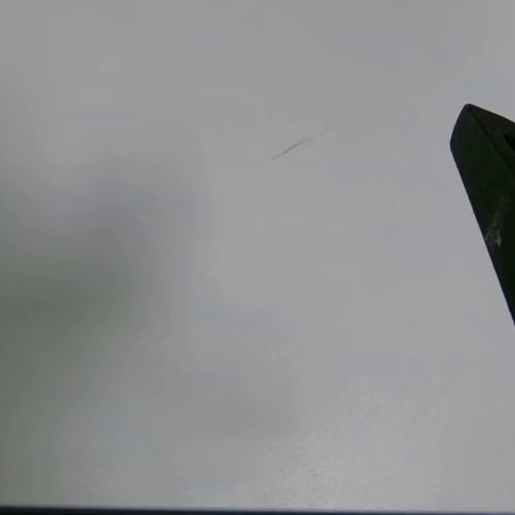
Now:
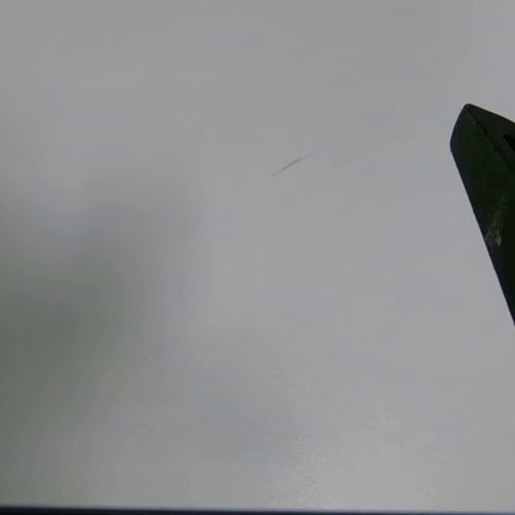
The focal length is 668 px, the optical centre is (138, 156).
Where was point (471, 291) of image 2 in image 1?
[480, 278]
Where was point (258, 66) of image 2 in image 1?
[259, 43]
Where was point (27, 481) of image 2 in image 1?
[22, 477]
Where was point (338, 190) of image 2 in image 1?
[342, 173]
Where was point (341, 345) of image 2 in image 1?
[345, 334]
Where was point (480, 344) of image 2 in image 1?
[489, 332]
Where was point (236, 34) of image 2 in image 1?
[236, 9]
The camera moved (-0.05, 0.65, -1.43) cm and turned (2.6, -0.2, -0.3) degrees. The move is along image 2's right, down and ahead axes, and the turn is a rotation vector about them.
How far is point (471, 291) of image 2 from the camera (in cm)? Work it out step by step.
Match in image 1: (480, 278)
Lens distortion: small
Corrected for the turn = (480, 278) rotated by (-2.6, 0.2, 0.3) degrees = (485, 312)
Parallax in y = 312 - 291 = 21 px
Pixels from centre = 312 - 156 = 156 px
Depth = (focal length * move down - pixels from centre * move ahead) / parallax = (668 * 0.65 - 156 * (-1.43)) / 21 = (434.2 - (-223.08)) / 21 = 657.28 / 21 = 31.3 cm
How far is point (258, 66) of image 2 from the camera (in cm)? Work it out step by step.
Match in image 1: (259, 43)
Lens distortion: small
Corrected for the turn = (259, 43) rotated by (-2.6, 0.2, 0.3) degrees = (261, 75)
Parallax in y = 75 - 66 = 9 px, too small to triangulate
Depth ~ 35.9 cm
